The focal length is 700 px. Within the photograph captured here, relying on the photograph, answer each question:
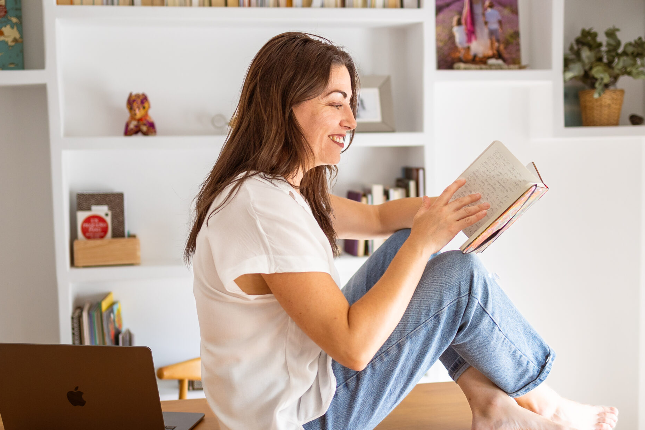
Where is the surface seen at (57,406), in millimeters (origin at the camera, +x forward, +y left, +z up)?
(1530, 579, -417)

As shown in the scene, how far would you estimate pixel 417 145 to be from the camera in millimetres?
2487

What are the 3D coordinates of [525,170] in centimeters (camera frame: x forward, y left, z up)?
(133, -38, 8)

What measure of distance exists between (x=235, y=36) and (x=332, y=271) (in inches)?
55.4

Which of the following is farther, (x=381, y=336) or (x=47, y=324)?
(x=47, y=324)

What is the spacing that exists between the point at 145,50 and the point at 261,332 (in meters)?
1.48

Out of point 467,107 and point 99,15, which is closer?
point 99,15

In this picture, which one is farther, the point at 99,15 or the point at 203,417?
the point at 99,15

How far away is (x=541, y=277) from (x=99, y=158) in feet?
5.68

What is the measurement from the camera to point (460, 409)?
5.82ft

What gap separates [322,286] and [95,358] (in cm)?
53

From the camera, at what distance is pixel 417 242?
1361 mm

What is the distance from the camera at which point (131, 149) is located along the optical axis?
2409 millimetres

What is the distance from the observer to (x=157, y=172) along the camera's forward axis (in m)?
2.52

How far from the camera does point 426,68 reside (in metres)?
2.45

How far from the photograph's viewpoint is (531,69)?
2.67m

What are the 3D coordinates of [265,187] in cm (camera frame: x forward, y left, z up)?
(134, 11, 5)

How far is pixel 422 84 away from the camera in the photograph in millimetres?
2464

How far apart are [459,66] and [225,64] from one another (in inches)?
33.2

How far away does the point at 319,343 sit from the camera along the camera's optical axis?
130 cm

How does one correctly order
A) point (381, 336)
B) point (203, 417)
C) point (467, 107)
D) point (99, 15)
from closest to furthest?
point (381, 336) < point (203, 417) < point (99, 15) < point (467, 107)

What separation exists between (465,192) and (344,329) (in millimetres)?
407

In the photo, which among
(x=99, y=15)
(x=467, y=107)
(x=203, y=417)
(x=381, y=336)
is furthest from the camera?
(x=467, y=107)
